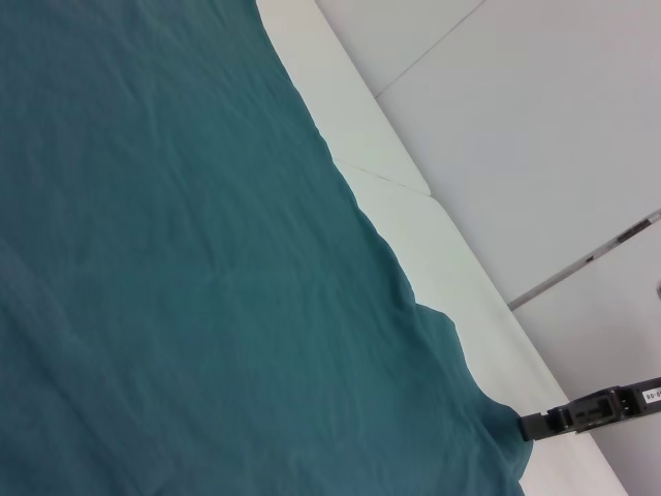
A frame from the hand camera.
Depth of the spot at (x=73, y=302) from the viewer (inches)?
10.8 inches
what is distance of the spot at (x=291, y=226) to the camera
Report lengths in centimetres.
48.2 centimetres
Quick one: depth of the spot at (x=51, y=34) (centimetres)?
39.1 centimetres
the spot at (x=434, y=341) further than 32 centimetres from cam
yes
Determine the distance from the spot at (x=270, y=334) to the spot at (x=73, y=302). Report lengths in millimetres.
130 millimetres
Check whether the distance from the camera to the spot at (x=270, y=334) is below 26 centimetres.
no
